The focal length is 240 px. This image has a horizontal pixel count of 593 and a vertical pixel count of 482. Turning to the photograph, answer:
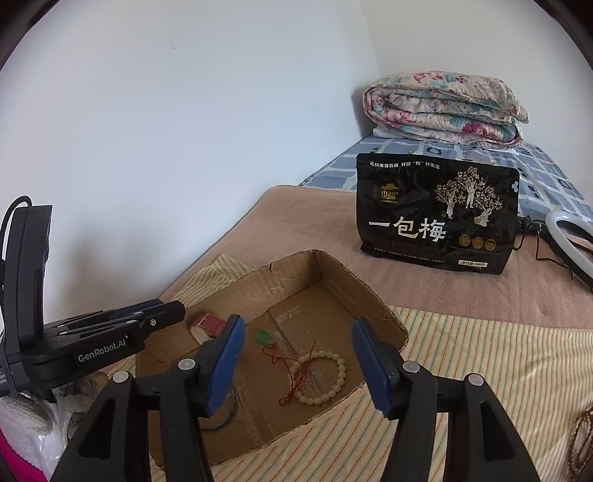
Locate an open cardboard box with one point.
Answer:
(354,275)

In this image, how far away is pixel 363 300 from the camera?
0.23 meters

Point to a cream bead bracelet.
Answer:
[324, 374]

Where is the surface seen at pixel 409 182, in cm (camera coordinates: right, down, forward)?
(14.8, -7.9, 27.8)

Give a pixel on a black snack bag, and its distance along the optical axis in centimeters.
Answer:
(437, 218), 27.3 centimeters

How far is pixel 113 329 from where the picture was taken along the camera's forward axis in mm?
90

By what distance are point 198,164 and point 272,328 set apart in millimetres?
341

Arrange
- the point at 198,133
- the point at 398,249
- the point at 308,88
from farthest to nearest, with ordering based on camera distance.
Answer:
1. the point at 308,88
2. the point at 198,133
3. the point at 398,249

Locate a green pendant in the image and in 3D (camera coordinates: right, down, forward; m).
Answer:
(263, 336), at (-0.039, 0.113, 0.261)

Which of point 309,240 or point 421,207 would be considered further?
point 309,240

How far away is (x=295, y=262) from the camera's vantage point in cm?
28.6

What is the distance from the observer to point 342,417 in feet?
0.56

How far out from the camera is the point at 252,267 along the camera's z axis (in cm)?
38.3

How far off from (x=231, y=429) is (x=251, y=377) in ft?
0.21

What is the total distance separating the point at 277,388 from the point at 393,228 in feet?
0.82

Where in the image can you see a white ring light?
(572, 244)

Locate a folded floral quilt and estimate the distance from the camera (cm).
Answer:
(446, 105), 69.1 cm

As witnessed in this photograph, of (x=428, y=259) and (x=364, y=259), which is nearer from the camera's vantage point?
(x=428, y=259)

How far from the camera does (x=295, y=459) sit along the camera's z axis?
144 millimetres

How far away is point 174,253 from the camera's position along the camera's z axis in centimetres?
41.2

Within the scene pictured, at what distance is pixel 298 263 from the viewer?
28.7 centimetres

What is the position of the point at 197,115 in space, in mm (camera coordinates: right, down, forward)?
(-192, -252, 388)

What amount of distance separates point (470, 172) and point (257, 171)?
0.46m
